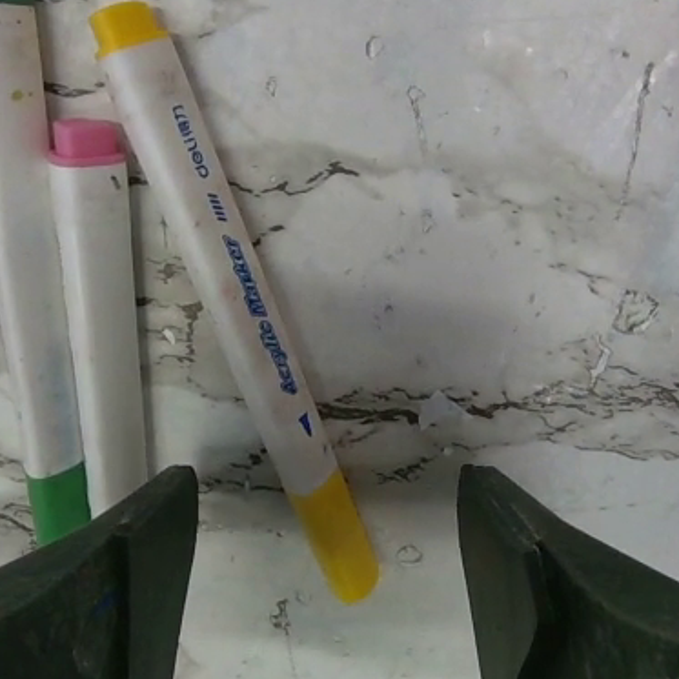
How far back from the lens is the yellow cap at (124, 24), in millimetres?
Roughly 112 millimetres.
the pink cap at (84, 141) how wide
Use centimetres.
I'd say 1.0 centimetres.
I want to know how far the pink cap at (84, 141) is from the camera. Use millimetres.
That's 120 millimetres.
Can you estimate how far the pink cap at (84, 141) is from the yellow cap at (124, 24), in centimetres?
They're about 2.0 centimetres apart.
